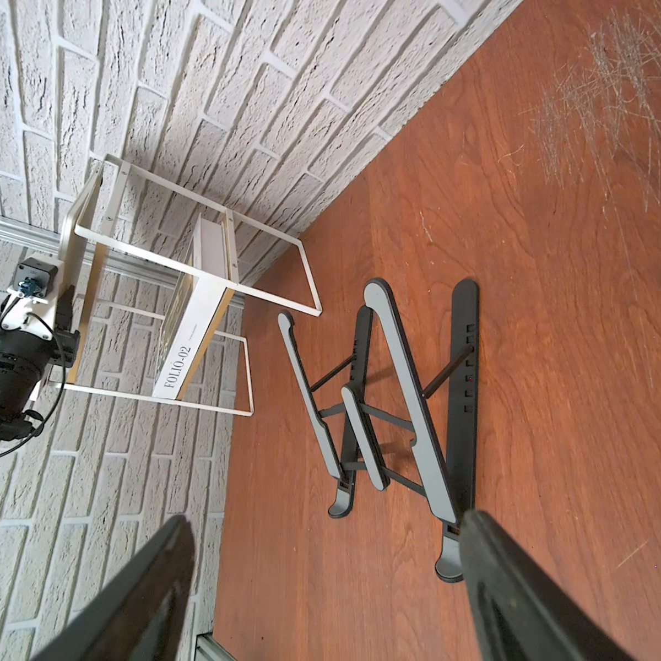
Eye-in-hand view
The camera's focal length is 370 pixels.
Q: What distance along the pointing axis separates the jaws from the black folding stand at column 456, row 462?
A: Around 7.9 inches to go.
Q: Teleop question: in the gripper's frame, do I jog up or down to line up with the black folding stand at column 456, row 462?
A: Move down.
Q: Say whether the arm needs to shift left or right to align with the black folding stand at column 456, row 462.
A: That's right.
